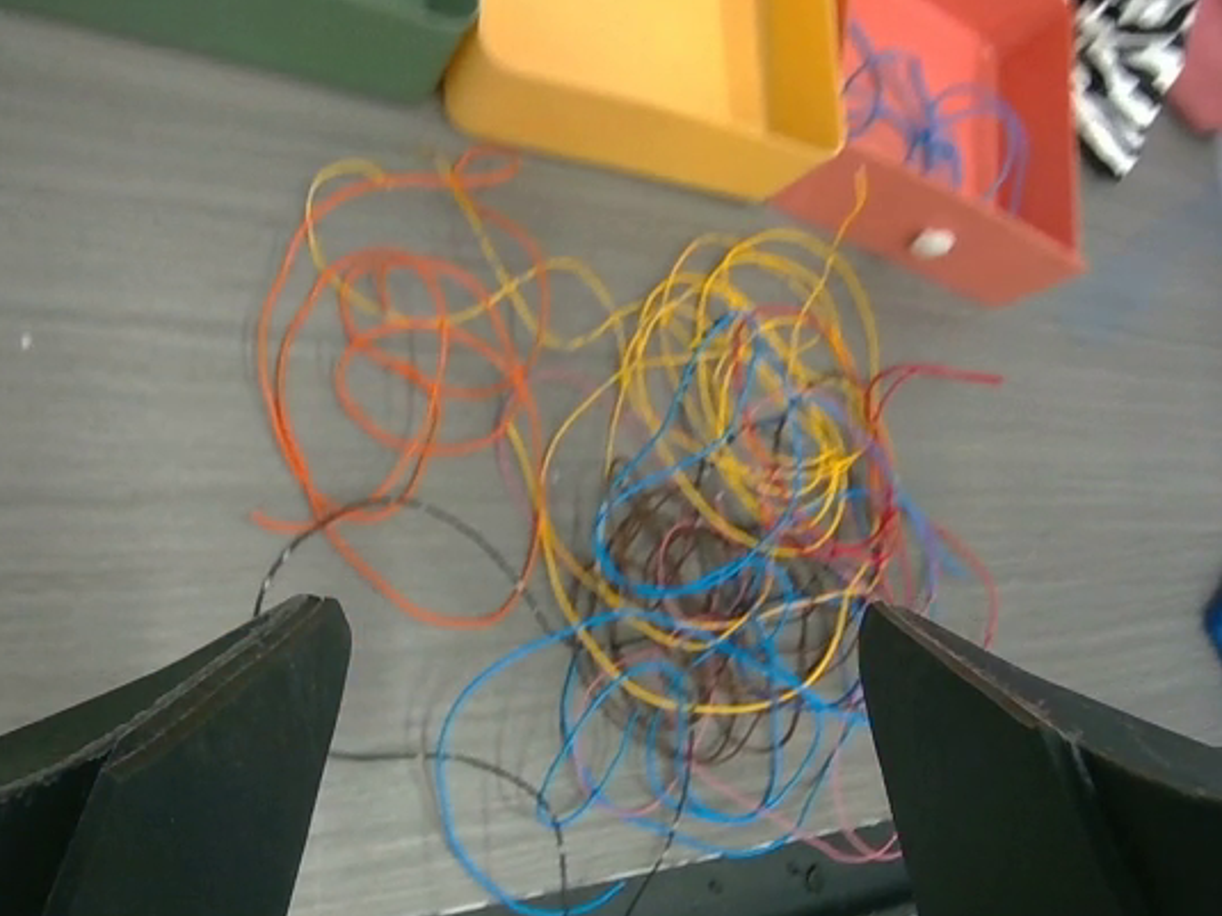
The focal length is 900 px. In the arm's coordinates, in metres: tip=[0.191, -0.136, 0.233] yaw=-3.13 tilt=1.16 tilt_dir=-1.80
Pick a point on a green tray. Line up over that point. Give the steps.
Green tray: at (378, 30)
Spot straight below the gripper: (327, 676)
Gap right in the picture ≈ -0.009 m (measured parallel to the ground, though from here the point appears right of the landing spot)
Gap up in the picture ≈ 0.239 m
Picture right, in the arm's axes = (cos(yaw), sin(yaw)) = (cos(-3.13), sin(-3.13)) = (-1.000, -0.012)
Picture up, in the arm's axes = (-sin(yaw), cos(yaw)) = (0.012, -1.000)
Move = gap right · picture right + gap up · picture up = -0.009 · (-1.000, -0.012) + 0.239 · (0.012, -1.000) = (0.012, -0.239) m
New position = tip + move = (0.191, -0.136) + (0.012, -0.239) = (0.203, -0.375) m
Length of the move = √(0.012² + (-0.239)²) = 0.239 m
Lined up already (within 0.02 m)? 0.239 ≥ 0.02, so no
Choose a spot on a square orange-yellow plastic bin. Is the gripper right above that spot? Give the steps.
Square orange-yellow plastic bin: at (672, 71)
Spot straight below the gripper: (327, 676)
Gap right in the picture ≈ 0.147 m
Gap up in the picture ≈ 0.307 m
Picture right, in the arm's axes = (cos(yaw), sin(yaw)) = (cos(-3.13), sin(-3.13)) = (-1.000, -0.012)
Picture up, in the arm's axes = (-sin(yaw), cos(yaw)) = (0.012, -1.000)
Move = gap right · picture right + gap up · picture up = 0.147 · (-1.000, -0.012) + 0.307 · (0.012, -1.000) = (-0.143, -0.309) m
New position = tip + move = (0.191, -0.136) + (-0.143, -0.309) = (0.048, -0.445) m
Length of the move = √((-0.143)² + (-0.309)²) = 0.340 m
Lined up (within 0.02 m)? 0.340 ≥ 0.02, so no
